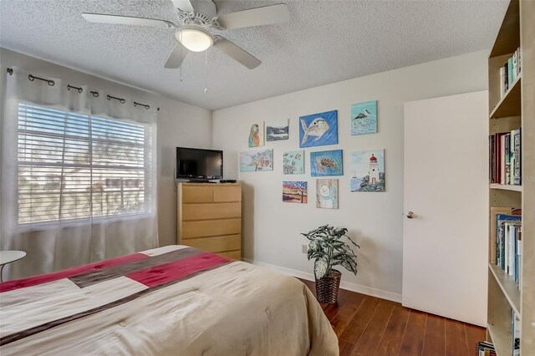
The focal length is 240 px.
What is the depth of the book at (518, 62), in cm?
103.8
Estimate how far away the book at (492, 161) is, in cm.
133.5
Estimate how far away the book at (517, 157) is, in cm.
104.3
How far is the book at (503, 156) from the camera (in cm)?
123.9
